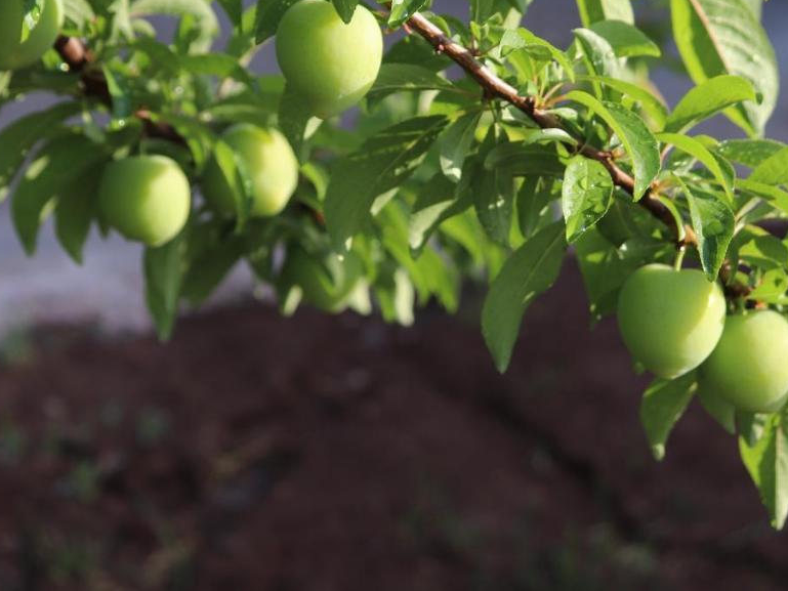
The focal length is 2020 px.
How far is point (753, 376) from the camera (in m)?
0.579
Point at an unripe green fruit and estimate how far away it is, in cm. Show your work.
Location: (328, 54)
Opposite edges: (302, 0), (350, 104)
Apparent span = sqrt((350 - 302)**2 + (104 - 0)**2) = 115 px
Actual span ~ 3.2 cm
Depth = focal length * actual span / apparent span = 2020 * 3.2 / 115 = 56.2 cm
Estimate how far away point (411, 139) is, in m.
0.625
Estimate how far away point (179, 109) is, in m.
0.737
